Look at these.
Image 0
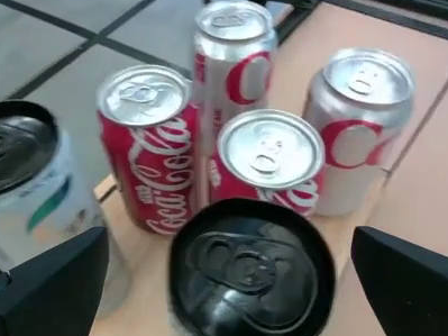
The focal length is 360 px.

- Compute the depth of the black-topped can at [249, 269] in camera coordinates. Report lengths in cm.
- 11.9 cm
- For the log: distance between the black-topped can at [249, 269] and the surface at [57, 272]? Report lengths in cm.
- 6.4 cm
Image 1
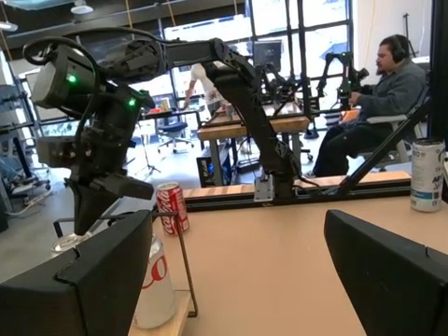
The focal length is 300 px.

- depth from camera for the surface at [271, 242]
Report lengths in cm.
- 66.4 cm
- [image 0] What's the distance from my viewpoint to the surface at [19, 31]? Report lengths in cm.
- 200.1 cm
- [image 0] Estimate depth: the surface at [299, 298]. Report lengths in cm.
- 11.5 cm
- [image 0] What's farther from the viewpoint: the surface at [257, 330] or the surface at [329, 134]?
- The surface at [329, 134]
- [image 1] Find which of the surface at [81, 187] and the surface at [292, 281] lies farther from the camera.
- The surface at [292, 281]
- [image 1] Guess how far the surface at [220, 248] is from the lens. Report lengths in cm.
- 66.7 cm
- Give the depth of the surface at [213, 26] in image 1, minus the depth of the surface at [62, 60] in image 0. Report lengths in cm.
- 195.8 cm
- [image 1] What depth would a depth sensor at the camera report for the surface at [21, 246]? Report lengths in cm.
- 264.4 cm
